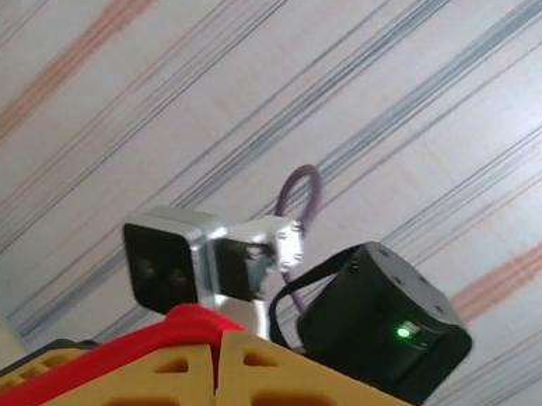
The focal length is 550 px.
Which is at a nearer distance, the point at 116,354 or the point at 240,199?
the point at 116,354

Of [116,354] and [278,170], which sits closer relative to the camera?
[116,354]

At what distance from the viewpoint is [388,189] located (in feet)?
2.13

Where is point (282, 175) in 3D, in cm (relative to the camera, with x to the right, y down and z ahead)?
(1.2, -3.3, 65.3)

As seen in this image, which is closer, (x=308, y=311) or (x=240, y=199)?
(x=308, y=311)

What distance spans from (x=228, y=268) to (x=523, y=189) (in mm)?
512

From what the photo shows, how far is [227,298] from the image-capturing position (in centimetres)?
23.4

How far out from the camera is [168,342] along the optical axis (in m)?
0.09

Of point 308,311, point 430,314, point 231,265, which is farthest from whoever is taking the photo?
point 308,311

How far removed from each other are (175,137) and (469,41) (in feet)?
1.14

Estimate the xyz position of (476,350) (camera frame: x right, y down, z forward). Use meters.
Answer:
(0.240, 0.172, 0.687)

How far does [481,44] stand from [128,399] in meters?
0.62

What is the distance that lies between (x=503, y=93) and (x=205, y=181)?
0.35 meters

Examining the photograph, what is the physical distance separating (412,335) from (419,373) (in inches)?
0.86

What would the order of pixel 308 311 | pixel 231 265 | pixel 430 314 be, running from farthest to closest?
1. pixel 308 311
2. pixel 430 314
3. pixel 231 265

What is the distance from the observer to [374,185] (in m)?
0.65

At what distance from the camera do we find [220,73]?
2.064 ft

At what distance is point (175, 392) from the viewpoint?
72 mm

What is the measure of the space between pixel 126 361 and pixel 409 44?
0.59 meters

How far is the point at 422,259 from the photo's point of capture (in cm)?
66.6

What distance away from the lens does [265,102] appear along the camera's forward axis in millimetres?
634

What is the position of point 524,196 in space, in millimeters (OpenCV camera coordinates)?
(280, -8, 640)

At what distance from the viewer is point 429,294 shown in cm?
29.0
